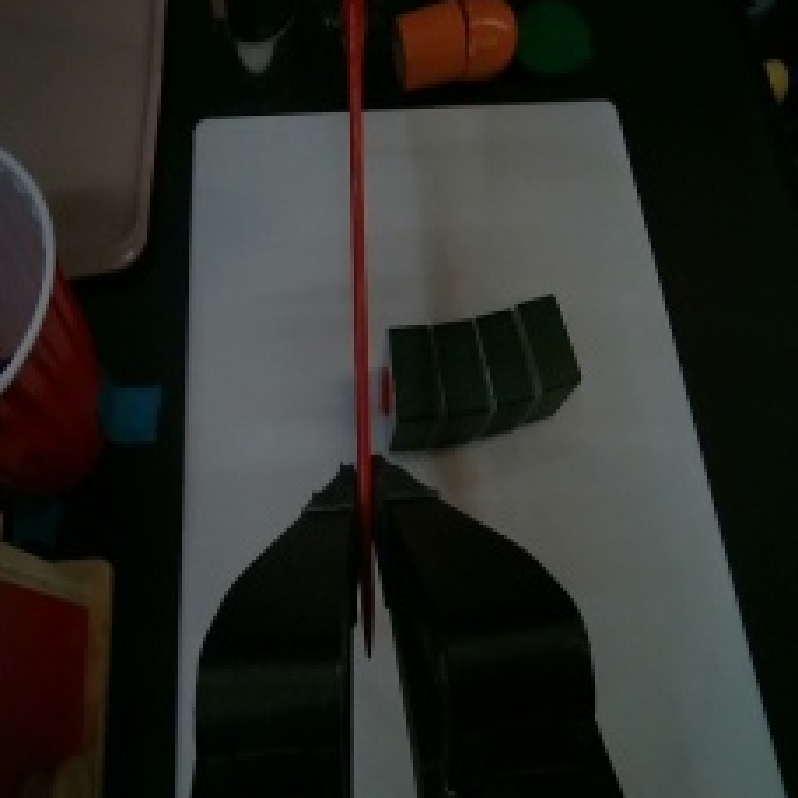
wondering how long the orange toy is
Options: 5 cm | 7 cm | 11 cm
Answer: 7 cm
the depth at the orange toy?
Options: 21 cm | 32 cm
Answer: 32 cm
